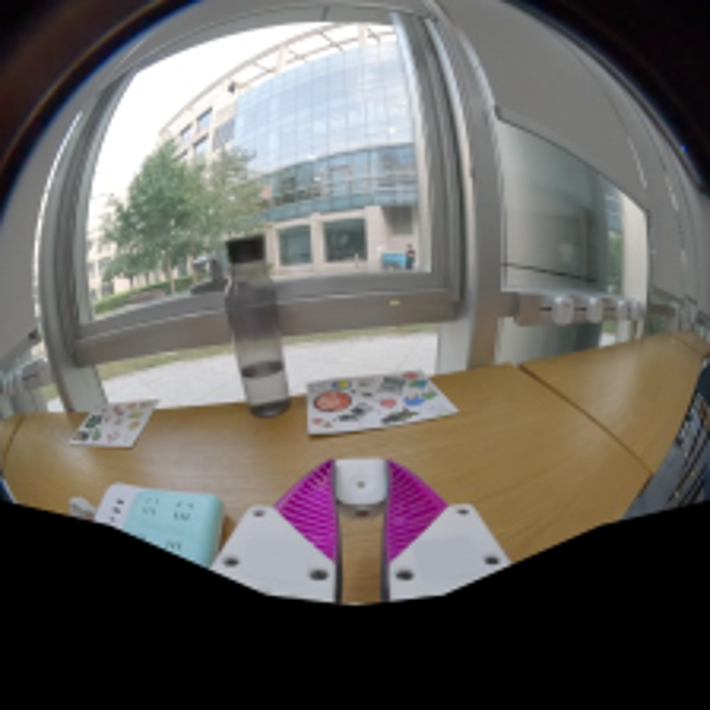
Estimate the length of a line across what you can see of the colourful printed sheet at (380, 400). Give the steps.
Physical span ≈ 20.2 cm
Endpoints: (309, 409), (441, 394)
Span in the image = √((441 − 309)² + (409 − 394)²) = 133 px
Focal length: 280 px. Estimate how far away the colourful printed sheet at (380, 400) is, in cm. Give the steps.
Distance from the camera = focal length × physical span ÷ span in the image = 280 × 20.2 ÷ 133 = 42.5 cm
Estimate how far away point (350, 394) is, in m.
0.428
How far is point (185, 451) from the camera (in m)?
0.302
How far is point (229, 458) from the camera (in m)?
0.298
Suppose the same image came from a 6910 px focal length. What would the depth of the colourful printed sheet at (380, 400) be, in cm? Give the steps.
Distance from the camera = focal length × physical span ÷ span in the image = 6910 × 20.2 ÷ 133 = 1049.5 cm
